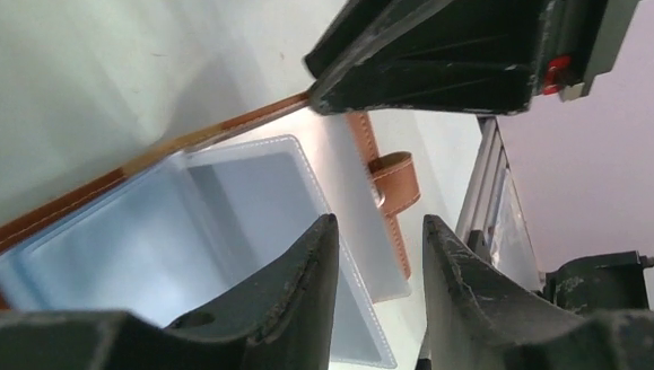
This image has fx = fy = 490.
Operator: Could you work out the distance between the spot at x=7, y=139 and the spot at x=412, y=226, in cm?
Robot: 26.7cm
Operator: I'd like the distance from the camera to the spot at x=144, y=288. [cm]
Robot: 16.3cm
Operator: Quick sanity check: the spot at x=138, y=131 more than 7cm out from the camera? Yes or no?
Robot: yes
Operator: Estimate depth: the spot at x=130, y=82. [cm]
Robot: 17.4cm
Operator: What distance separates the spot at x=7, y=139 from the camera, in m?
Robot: 0.140m
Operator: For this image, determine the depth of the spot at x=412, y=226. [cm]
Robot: 35.7cm
